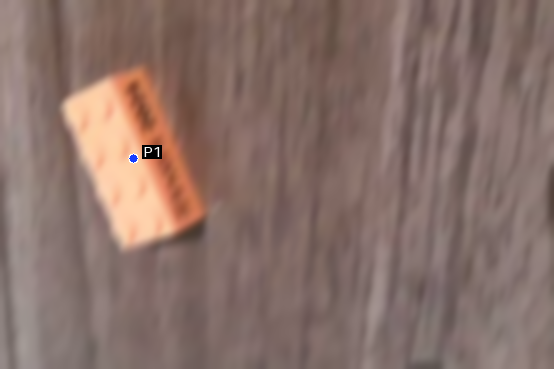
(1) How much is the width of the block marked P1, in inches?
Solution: 0.8 inches.
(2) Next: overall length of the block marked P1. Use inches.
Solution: 1.4 inches.
